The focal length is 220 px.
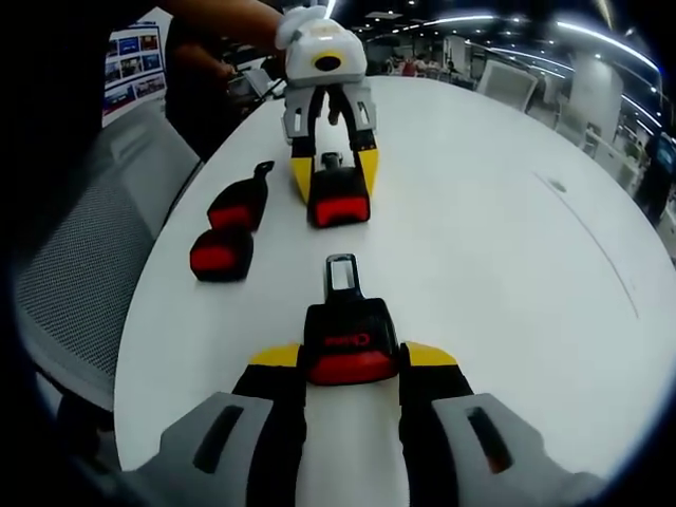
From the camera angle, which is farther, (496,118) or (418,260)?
(496,118)

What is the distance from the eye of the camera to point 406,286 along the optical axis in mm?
145

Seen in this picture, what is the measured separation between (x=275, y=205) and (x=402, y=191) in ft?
0.433

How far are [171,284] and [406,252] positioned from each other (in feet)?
0.696

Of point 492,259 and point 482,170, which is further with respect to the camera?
point 482,170

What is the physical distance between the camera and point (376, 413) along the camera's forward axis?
9.3 centimetres

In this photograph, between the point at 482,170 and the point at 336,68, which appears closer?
the point at 336,68

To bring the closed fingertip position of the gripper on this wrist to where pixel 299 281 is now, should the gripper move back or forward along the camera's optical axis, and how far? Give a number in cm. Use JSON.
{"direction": "forward", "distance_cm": 3.1}

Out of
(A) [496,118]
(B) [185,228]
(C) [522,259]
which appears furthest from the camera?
(A) [496,118]

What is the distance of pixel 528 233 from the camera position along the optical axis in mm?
163

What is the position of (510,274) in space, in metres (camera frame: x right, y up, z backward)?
(0.130, -0.019, -0.139)

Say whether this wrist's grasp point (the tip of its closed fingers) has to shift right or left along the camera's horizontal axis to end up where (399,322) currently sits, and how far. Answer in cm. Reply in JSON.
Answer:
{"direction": "right", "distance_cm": 3.0}

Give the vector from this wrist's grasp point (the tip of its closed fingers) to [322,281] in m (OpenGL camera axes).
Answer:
(-0.019, 0.039, -0.029)

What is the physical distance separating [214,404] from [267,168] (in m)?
0.286

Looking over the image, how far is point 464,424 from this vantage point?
4.3 cm

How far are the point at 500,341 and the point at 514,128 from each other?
0.606 m

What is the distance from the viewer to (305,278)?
158 millimetres

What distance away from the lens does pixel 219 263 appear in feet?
0.491

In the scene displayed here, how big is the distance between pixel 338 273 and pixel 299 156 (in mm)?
130

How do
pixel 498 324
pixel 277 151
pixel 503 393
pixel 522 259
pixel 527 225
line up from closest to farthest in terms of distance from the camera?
pixel 503 393 → pixel 498 324 → pixel 522 259 → pixel 527 225 → pixel 277 151

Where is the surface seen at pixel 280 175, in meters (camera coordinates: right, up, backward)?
(-0.081, 0.093, -0.263)

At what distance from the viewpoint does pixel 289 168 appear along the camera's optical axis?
0.898 feet

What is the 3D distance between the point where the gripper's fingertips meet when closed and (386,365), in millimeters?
33

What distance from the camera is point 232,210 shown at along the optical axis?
7.13 inches

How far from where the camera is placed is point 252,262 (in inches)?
6.78

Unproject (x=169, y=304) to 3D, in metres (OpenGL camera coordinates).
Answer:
(-0.155, -0.049, -0.148)

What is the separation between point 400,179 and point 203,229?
226 mm
